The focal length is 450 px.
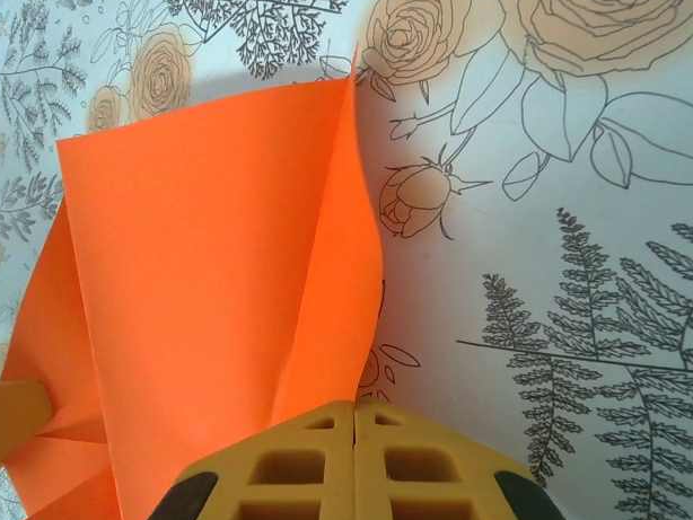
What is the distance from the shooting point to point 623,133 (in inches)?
3.13

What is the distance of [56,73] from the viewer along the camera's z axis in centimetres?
21.6

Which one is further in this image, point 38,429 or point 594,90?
point 38,429

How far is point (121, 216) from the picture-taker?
0.142m

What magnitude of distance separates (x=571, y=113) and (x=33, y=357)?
0.619 feet

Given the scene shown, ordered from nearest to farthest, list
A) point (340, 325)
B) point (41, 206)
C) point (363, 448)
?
point (363, 448) → point (340, 325) → point (41, 206)

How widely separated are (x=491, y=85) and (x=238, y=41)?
0.280 ft

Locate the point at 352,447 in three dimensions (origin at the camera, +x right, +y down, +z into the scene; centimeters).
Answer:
(0.1, 3.0, 7.1)

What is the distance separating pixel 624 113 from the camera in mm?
79

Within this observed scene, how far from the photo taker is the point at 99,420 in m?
0.165

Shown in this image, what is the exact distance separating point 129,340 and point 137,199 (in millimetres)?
47

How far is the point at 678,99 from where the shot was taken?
75 millimetres

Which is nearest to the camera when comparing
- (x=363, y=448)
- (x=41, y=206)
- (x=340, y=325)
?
(x=363, y=448)

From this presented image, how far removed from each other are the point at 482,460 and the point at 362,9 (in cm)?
10.6

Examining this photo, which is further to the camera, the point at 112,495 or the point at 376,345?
the point at 112,495

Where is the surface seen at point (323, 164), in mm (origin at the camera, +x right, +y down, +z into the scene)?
(-6, -25, 115)

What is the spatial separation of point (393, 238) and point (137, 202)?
84mm

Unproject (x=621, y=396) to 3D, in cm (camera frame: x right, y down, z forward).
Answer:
(5.0, 2.5, 8.0)

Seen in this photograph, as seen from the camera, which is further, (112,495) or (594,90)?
(112,495)

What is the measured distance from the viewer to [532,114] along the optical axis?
0.291 feet

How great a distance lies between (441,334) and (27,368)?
6.09 inches

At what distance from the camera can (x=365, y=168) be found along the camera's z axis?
0.112 m

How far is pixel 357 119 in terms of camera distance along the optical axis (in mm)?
114
